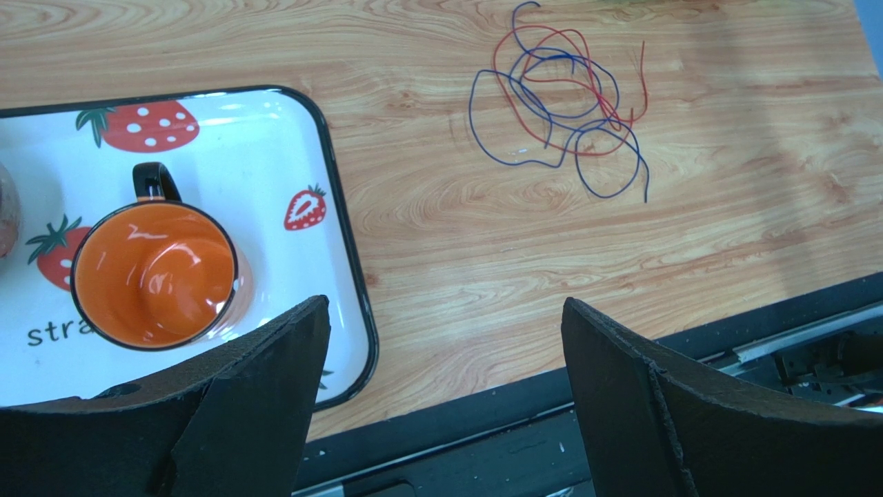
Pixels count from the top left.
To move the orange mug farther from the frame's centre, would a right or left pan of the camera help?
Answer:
right
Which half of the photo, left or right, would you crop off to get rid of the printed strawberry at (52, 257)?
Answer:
left
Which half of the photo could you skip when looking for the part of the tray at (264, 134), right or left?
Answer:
right
